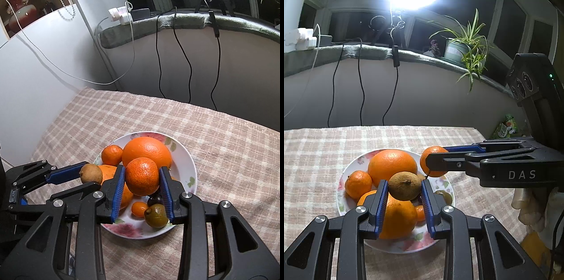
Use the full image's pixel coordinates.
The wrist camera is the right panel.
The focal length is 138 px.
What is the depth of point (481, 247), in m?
0.055
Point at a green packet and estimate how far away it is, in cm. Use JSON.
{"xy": [504, 128], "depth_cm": 67.0}
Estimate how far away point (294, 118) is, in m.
0.379
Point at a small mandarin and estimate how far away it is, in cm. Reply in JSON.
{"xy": [358, 184], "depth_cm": 16.3}
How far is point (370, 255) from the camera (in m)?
0.136
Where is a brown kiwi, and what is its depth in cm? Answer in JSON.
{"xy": [405, 186], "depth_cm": 11.2}
